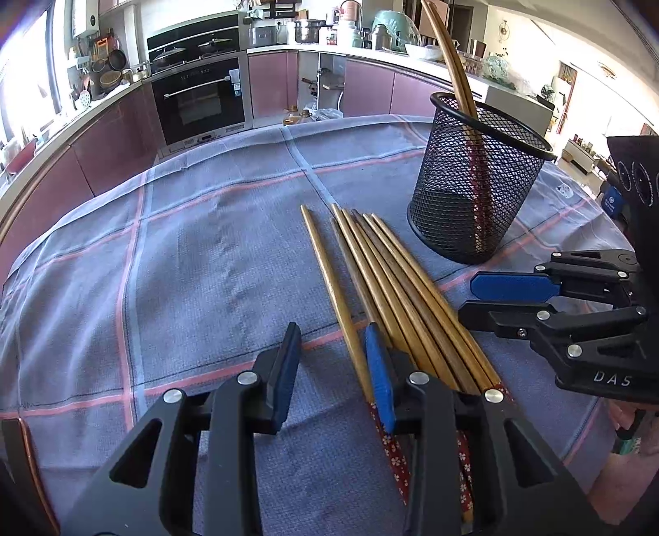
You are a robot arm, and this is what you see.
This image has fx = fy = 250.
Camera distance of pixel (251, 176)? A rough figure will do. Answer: Roughly 21 centimeters.
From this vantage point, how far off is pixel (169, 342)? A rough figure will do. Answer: Roughly 12 centimeters.
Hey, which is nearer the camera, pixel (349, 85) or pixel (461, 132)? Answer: Pixel (461, 132).
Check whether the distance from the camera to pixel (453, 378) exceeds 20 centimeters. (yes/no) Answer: No.
